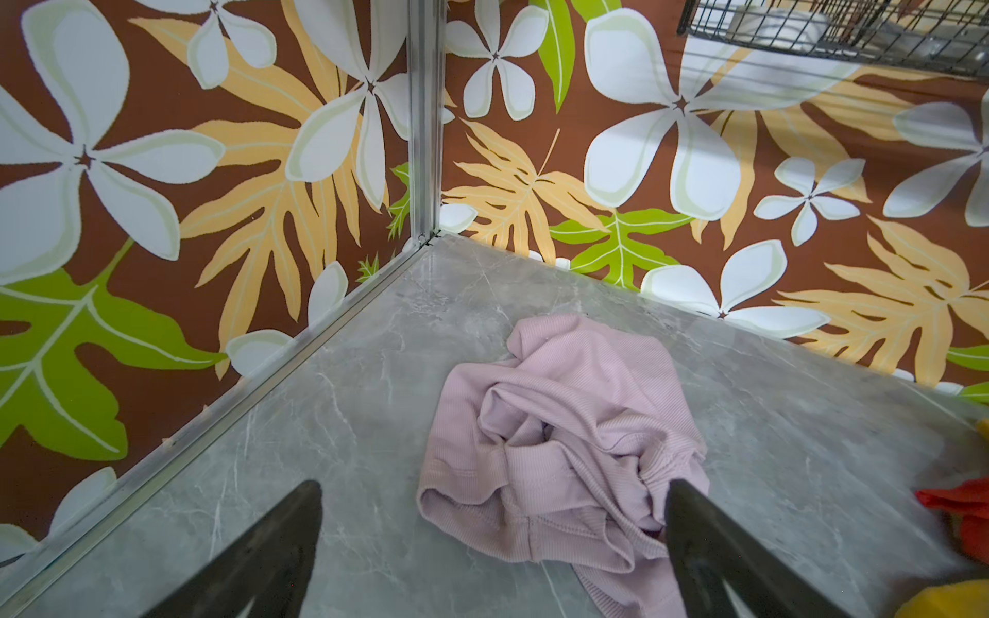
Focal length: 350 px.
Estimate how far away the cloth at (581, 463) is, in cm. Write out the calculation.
Actual size ≈ 20.4 cm
Edges: (429, 436), (707, 487)
Apparent size = sqrt((707 - 429)^2 + (487 - 436)^2) = 283 px
Distance = focal length * actual size / apparent size = 350 * 20.4 / 283 = 25.2 cm
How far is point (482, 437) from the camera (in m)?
0.289
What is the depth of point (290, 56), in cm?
30.1
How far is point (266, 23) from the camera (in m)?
0.275
